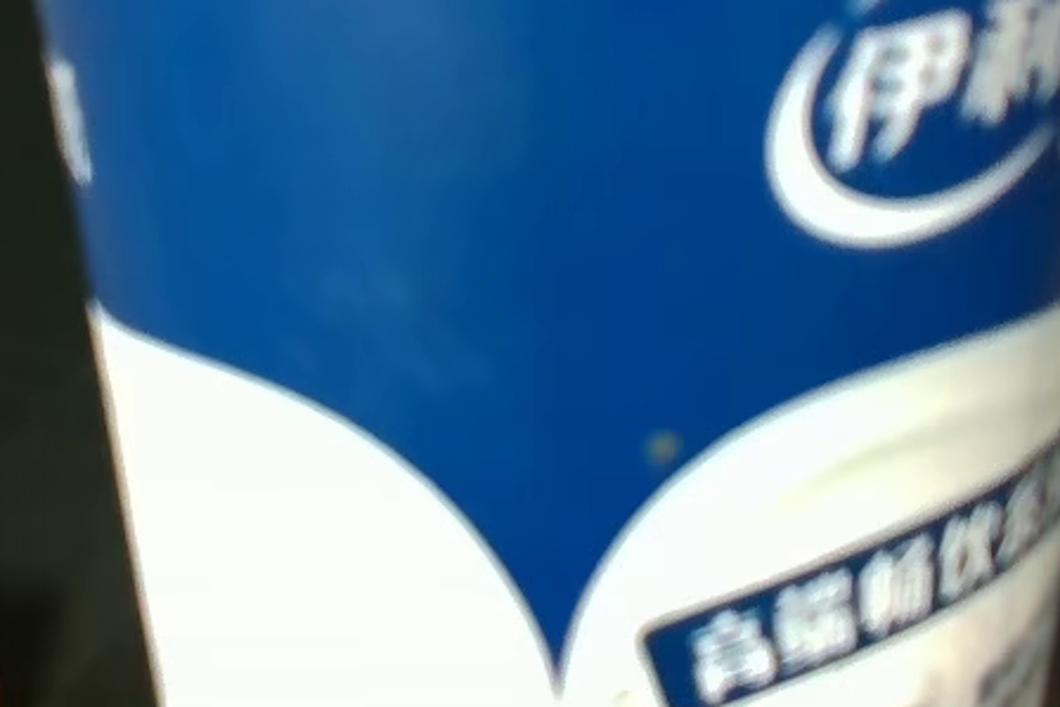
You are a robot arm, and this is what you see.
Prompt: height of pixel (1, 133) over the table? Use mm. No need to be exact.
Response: Relative to the table, the height of pixel (1, 133) is 0 millimetres.

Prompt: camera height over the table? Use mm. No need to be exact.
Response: The camera is 344 millimetres above the table.

